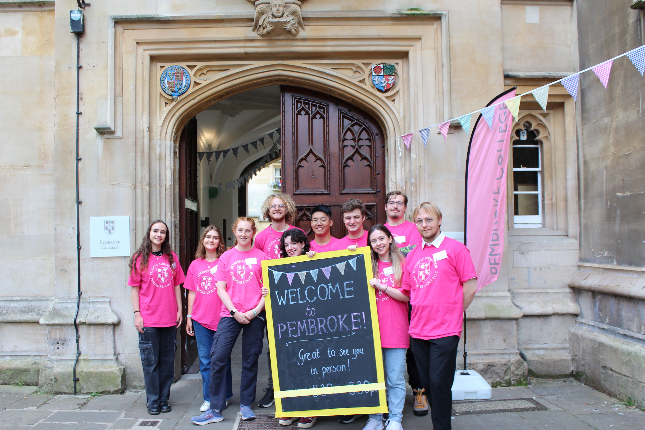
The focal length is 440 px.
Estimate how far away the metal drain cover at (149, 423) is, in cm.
386.1
